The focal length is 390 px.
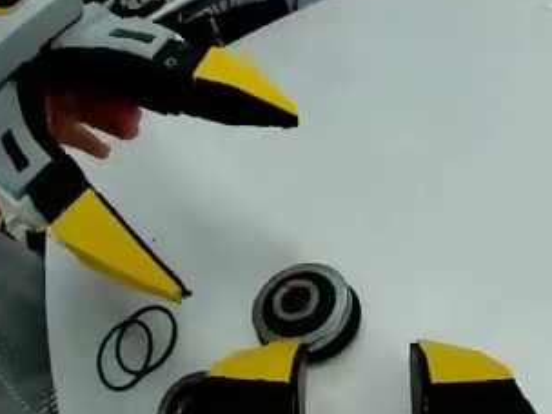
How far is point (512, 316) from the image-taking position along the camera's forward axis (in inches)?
4.80

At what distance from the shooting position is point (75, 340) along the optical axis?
0.709 feet

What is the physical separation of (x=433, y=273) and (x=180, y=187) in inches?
8.02

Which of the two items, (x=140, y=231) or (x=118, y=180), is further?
(x=118, y=180)

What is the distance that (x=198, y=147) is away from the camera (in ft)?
1.093

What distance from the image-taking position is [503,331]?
12.0cm

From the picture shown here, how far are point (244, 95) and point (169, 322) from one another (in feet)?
0.411

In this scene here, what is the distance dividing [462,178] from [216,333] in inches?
5.76

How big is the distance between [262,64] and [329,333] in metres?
0.377

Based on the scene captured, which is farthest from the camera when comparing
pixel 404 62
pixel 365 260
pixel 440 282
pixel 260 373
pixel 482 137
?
pixel 404 62

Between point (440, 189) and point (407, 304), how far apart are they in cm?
6.8

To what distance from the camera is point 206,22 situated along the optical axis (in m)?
2.483

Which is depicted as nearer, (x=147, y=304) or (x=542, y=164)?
(x=542, y=164)

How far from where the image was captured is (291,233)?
20.8 cm

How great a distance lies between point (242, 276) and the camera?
20.0 centimetres

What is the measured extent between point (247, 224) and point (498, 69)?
21.3 centimetres

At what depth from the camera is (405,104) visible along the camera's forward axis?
25.4 cm

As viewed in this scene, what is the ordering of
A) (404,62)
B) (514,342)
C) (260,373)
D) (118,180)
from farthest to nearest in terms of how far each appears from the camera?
(118,180) > (404,62) > (514,342) > (260,373)

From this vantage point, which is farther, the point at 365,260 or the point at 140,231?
the point at 140,231

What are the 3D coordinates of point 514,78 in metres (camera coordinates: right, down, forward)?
(0.168, -0.089, 0.224)

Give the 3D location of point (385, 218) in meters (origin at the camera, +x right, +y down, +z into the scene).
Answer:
(0.054, 0.007, 0.187)

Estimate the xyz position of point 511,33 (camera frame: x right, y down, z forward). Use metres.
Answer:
(0.208, -0.155, 0.273)

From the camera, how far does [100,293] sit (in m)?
0.240
